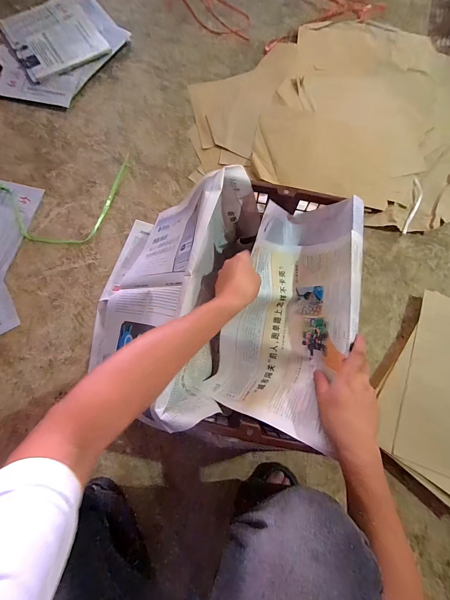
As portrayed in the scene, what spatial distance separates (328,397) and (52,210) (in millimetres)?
923

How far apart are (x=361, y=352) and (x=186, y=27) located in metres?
1.339

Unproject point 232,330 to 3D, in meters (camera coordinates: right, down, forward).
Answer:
(0.015, 0.064, 0.563)

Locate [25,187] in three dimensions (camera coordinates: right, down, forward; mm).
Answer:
(-622, -351, 855)

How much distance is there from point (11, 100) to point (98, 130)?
33.5 centimetres

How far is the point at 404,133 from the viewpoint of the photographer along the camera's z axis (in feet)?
3.062

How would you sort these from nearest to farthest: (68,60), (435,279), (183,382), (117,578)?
(183,382)
(117,578)
(435,279)
(68,60)

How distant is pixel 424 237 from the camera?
0.827 metres

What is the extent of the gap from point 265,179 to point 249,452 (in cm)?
77.8

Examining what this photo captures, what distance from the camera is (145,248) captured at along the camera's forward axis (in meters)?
0.793

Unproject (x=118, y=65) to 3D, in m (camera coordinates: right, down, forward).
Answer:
(-0.381, -0.838, 0.981)

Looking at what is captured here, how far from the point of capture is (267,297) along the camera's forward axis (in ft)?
1.795

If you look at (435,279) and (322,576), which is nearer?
(322,576)

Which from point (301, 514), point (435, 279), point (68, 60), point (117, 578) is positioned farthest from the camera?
point (68, 60)

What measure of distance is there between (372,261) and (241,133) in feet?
1.913

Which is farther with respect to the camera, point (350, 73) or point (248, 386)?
point (350, 73)

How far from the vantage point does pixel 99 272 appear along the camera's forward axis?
2.607 feet

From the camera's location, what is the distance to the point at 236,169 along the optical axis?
534 millimetres

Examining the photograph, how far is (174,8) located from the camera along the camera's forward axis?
1.087m

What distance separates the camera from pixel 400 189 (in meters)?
0.861

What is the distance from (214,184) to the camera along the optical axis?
1.705 feet

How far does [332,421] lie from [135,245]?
0.681 metres

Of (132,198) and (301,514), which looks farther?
(132,198)
